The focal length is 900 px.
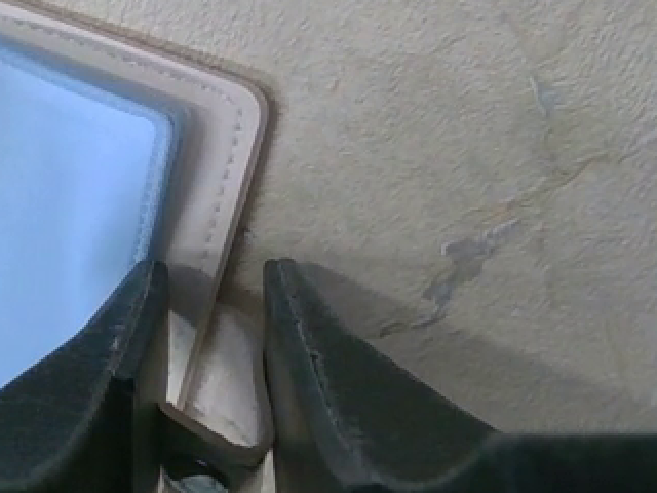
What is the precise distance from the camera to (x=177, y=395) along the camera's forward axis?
163 mm

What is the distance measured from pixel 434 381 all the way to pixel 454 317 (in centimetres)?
1.2

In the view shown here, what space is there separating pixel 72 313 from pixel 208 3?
0.059 metres

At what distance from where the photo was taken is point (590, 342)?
5.70 inches

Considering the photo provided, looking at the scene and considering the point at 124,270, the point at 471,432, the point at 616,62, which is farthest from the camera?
the point at 124,270

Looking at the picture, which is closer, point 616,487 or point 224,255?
point 616,487

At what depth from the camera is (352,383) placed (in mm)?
93

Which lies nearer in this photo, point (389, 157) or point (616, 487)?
point (616, 487)

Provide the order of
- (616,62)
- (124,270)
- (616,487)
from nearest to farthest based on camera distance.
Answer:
(616,487), (616,62), (124,270)

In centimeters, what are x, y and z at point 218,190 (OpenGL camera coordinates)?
(-1.9, 1.0, -14.9)

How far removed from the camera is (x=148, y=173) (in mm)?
146

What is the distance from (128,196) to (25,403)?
0.222 feet

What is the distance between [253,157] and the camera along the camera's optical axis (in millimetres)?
146

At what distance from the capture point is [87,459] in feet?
0.231

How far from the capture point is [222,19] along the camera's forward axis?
0.138 m

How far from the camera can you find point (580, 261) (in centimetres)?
14.0

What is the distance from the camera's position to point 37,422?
8.0 cm

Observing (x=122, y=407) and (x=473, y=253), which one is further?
(x=473, y=253)

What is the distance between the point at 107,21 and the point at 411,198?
2.26 inches

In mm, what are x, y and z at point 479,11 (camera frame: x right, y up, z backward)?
(21, 34, -130)

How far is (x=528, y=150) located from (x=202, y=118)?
0.169 feet

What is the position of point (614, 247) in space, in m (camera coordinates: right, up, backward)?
(0.042, 0.000, -0.138)
